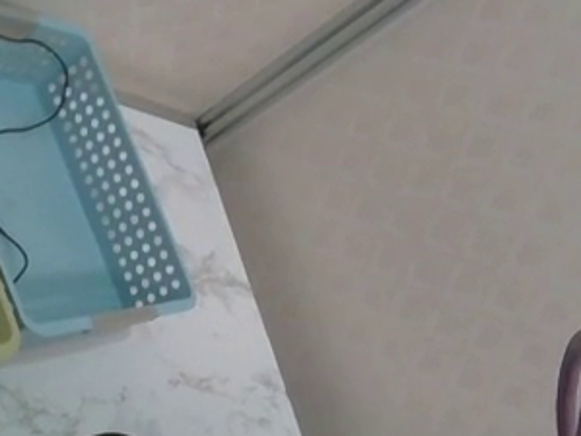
Query: Is the surface at (x=41, y=292) nearer the camera than the surface at (x=311, y=374), or is it the reverse? Return JSON.
Result: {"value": "surface at (x=41, y=292)"}
Query: Looking at this photo, is the surface at (x=424, y=265) farther from the camera than the surface at (x=28, y=104)? Return JSON.
Result: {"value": true}
Query: The surface at (x=311, y=374) is how far from the surface at (x=28, y=104) in millimeters? Return JSON.
Result: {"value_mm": 471}
Query: How far does the surface at (x=78, y=390) lie from the point of view of this shot in millimeters? Return JSON.
Result: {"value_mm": 624}
Query: What depth would a depth sensor at the camera report for the surface at (x=47, y=176) in millimeters? Return JSON.
Result: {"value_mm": 717}
Query: distance from camera to the surface at (x=232, y=333) in millimeters? Return JSON.
Result: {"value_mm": 853}
Query: How far are the surface at (x=232, y=333) and the surface at (x=47, y=176) from each other in millimeters? Return JSON.
Result: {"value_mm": 275}
